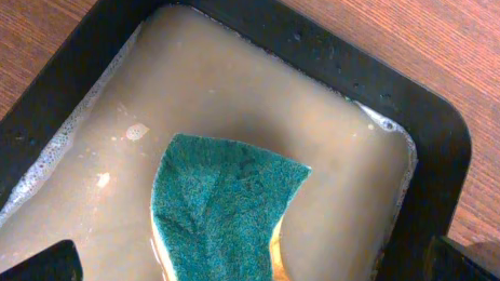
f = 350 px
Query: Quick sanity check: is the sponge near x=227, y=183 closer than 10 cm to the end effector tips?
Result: yes
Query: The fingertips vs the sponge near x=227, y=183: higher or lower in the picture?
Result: lower
